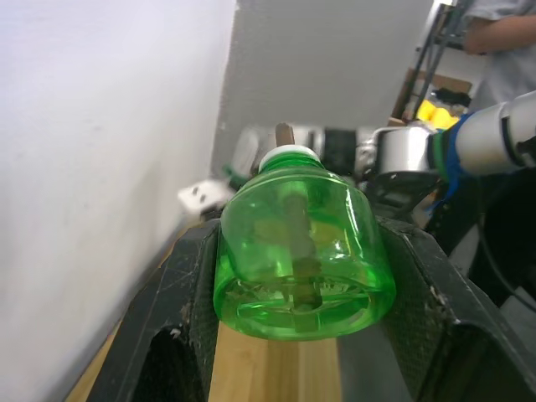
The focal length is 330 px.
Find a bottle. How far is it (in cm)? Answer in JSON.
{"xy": [293, 251], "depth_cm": 7.3}
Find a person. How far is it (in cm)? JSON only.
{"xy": [502, 43], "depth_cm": 89.7}
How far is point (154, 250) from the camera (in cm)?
51.8
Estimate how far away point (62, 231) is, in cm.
29.1
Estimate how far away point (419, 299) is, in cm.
6.6
